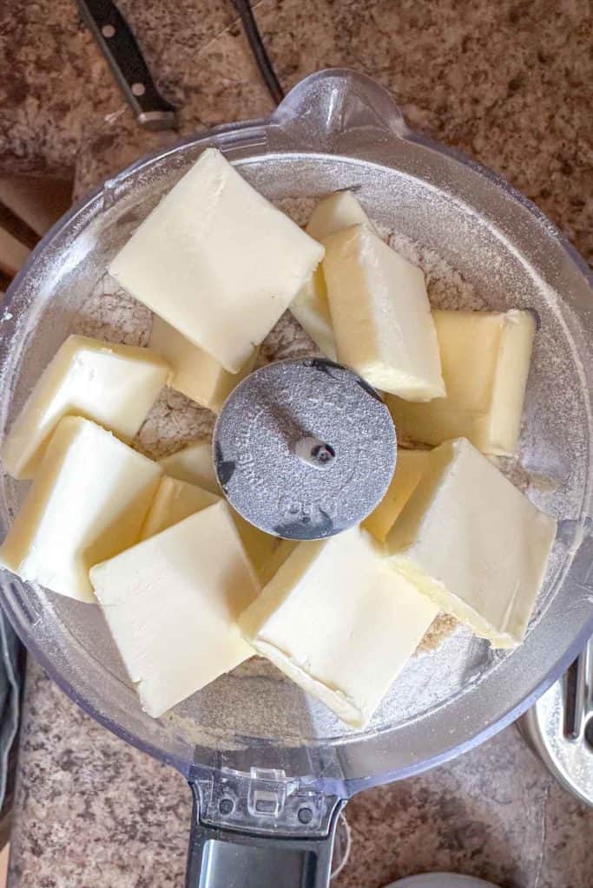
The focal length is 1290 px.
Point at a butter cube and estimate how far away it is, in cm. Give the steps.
Position in the image: (218, 262)
Edge pixels: (175, 186), (260, 342)
Size in the image = sqrt((260 - 175)^2 + (342 - 186)^2) = 178 px
True size: about 6.0 cm
Depth = focal length * true size / size in the image = 1290 * 6.0 / 178 = 43.5 cm
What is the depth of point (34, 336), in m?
0.462
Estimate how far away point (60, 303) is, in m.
0.465
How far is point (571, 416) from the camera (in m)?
0.469
